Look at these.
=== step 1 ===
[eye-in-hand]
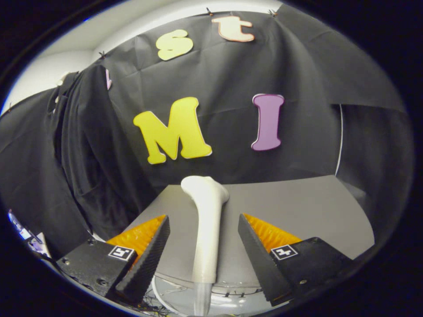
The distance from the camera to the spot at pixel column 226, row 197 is 308 millimetres.
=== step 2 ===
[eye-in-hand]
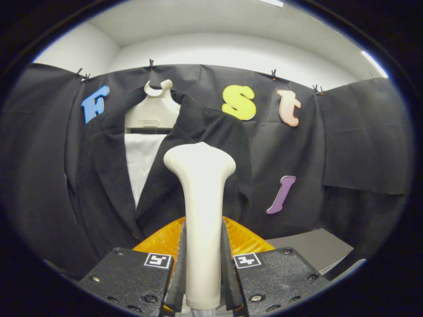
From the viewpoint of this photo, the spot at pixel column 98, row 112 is 599 millimetres away.
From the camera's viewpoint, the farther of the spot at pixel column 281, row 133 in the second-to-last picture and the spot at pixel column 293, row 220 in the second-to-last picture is the spot at pixel column 281, row 133 in the second-to-last picture.
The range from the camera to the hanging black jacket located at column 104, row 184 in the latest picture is 201 millimetres.
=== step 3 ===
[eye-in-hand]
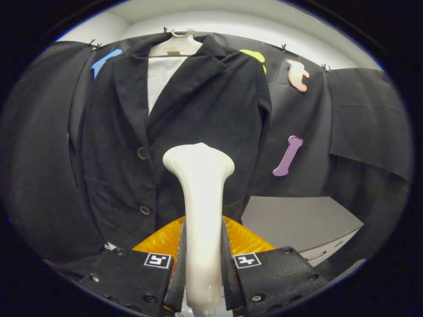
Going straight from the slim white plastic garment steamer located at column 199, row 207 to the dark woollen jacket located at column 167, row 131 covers 158 millimetres.
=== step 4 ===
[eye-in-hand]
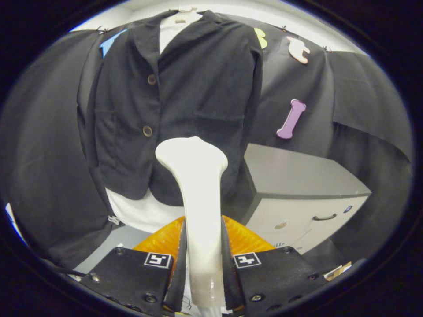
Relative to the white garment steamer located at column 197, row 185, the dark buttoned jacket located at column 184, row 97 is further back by 114 millimetres.
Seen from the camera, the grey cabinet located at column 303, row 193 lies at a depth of 243 millimetres.
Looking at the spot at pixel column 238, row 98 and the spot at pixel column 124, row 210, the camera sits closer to the spot at pixel column 238, row 98.
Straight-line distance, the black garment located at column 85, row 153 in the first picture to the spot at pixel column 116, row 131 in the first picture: 99 millimetres.
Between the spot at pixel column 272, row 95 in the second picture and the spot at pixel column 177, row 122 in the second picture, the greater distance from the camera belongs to the spot at pixel column 272, row 95 in the second picture.
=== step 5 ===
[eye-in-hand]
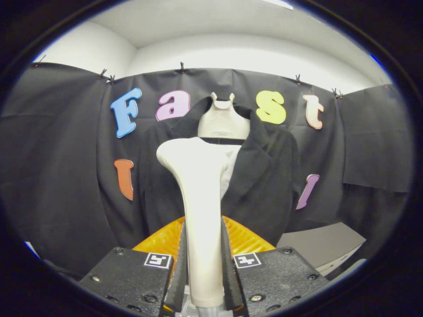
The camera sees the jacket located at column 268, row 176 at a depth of 296 millimetres.
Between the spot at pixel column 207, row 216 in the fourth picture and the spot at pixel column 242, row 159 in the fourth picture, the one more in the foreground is the spot at pixel column 207, row 216 in the fourth picture.
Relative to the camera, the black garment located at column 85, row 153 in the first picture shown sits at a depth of 213 millimetres.
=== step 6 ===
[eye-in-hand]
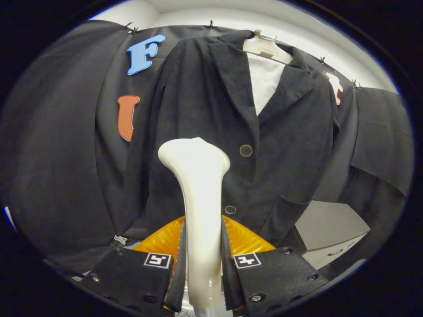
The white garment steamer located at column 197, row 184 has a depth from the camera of 130 millimetres.
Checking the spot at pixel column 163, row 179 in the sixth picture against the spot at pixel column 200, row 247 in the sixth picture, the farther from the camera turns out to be the spot at pixel column 163, row 179 in the sixth picture.
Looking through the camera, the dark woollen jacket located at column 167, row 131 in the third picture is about 225 millimetres away.
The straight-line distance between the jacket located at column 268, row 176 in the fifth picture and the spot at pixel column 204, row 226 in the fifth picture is 231 millimetres.
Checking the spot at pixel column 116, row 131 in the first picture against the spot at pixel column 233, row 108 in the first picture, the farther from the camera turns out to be the spot at pixel column 233, row 108 in the first picture.
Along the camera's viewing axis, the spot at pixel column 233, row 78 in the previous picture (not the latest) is 758 millimetres out.
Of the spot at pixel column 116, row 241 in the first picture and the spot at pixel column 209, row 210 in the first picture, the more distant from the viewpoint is the spot at pixel column 209, row 210 in the first picture.
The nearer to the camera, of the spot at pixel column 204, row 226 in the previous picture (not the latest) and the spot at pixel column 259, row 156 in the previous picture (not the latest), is the spot at pixel column 204, row 226 in the previous picture (not the latest).
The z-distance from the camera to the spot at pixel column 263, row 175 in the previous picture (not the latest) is 295 millimetres.
